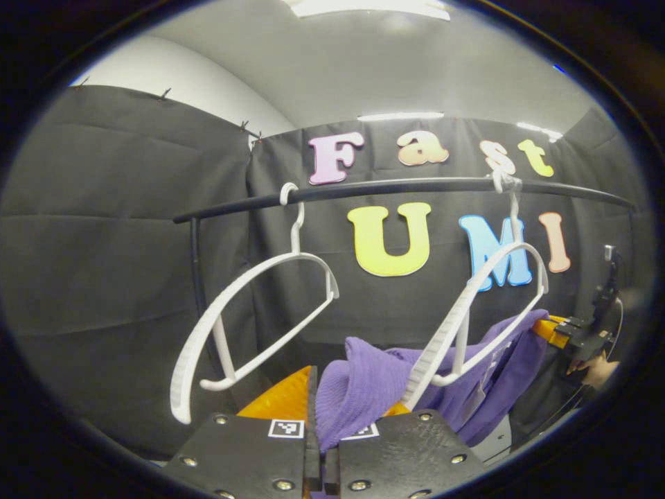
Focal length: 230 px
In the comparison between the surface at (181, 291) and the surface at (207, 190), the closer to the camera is the surface at (181, 291).
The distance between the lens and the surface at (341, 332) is 30.2 in.
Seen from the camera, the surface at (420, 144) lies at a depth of 35.2 in.
